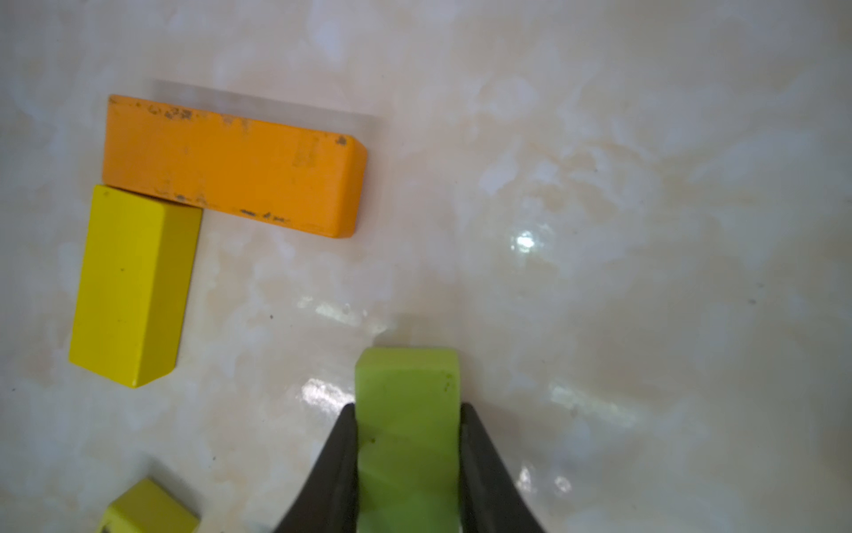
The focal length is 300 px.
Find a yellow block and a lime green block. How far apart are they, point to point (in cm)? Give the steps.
Yellow block: at (143, 232), depth: about 9.8 cm
Lime green block: at (406, 380), depth: about 8.0 cm
Gap in the image plane: about 9.5 cm
Depth gap = 9.8 - 8.0 = 1.8 cm
Distance = sqrt(gap in the image plane^2 + depth gap^2) = sqrt(9.5^2 + 1.8^2) = 9.7 cm
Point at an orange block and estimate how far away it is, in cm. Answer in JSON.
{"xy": [279, 174], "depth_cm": 8.9}
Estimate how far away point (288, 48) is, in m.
0.102
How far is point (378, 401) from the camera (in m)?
0.081
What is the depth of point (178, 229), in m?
0.102
